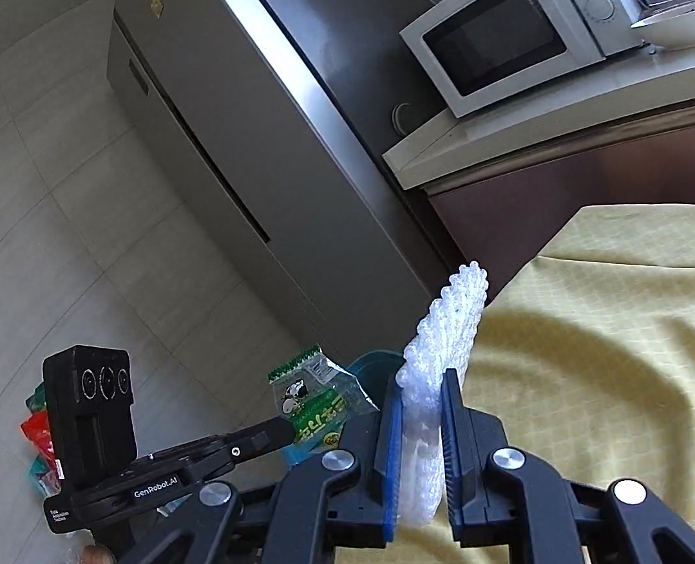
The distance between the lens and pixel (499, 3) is 556 millimeters.
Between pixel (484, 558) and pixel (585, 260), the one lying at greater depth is pixel (585, 260).
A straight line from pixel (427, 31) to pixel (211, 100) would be 519 millimeters long.
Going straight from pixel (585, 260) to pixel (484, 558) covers 262 millimeters.
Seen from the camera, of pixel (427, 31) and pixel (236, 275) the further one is pixel (236, 275).
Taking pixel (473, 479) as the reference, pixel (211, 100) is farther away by 776 millimeters.
